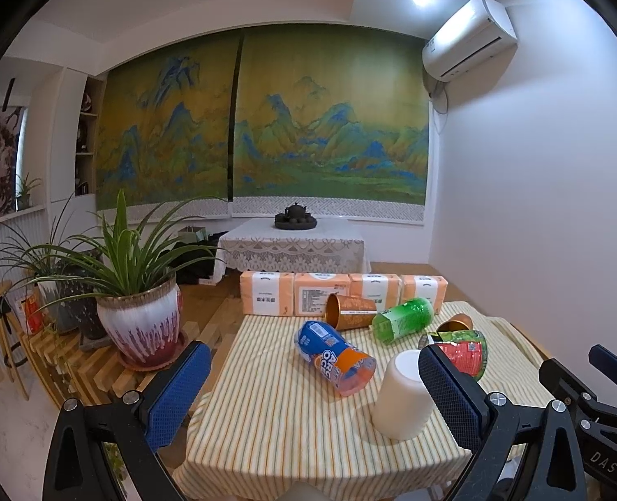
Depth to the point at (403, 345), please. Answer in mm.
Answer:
424 millimetres.
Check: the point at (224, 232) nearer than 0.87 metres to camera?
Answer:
No.
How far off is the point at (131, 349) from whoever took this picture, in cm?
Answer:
31.0 centimetres.
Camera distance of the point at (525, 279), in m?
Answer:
0.826 metres.
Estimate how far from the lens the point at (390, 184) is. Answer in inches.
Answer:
70.2 inches.
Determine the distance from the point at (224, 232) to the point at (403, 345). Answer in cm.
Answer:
161.1 centimetres.
